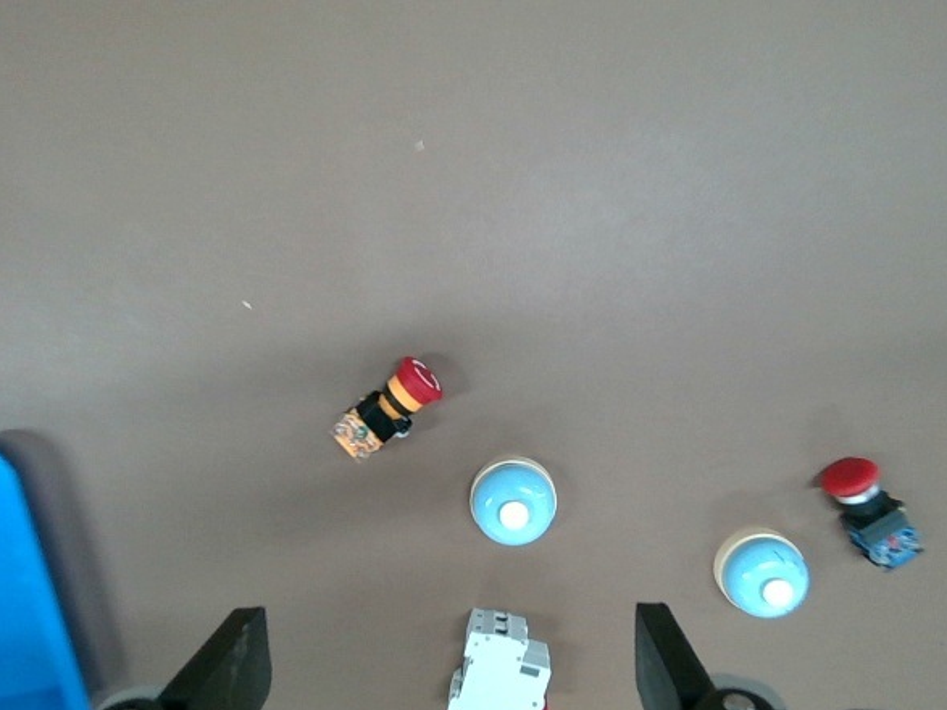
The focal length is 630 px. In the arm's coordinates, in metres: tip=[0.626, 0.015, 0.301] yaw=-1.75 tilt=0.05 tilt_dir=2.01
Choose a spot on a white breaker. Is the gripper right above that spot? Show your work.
White breaker: at (500, 678)
Where the gripper would land: (490, 412)
Offset right in the picture: about 0.006 m
Offset up in the picture: about -0.194 m
Picture right, in the arm's axes = (cos(yaw), sin(yaw)) = (cos(-1.75), sin(-1.75)) = (-0.178, -0.984)
Picture up, in the arm's axes = (-sin(yaw), cos(yaw)) = (0.984, -0.178)
Move = offset right * picture right + offset up * picture up = 0.006 * (-0.178, -0.984) + (-0.194) * (0.984, -0.178) = (-0.192, 0.029) m
Goal = tip + move = (0.626, 0.015) + (-0.192, 0.029) = (0.434, 0.044) m
Distance to move = sqrt((-0.192)^2 + 0.029^2) = 0.194 m
Lined up (within 0.02 m)? 0.194 >= 0.02, so no
